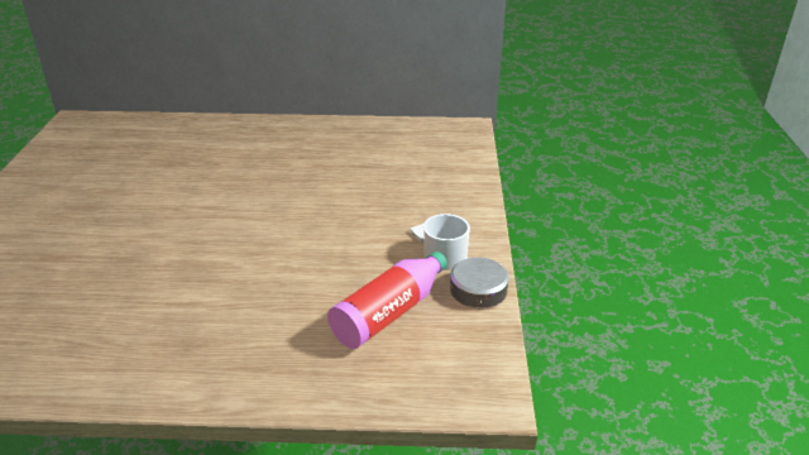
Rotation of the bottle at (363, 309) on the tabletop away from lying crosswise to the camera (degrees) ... 48 degrees
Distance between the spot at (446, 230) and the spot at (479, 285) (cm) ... 14.9 centimetres
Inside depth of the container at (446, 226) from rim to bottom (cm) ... 5.4 centimetres
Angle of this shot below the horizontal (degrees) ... 35 degrees
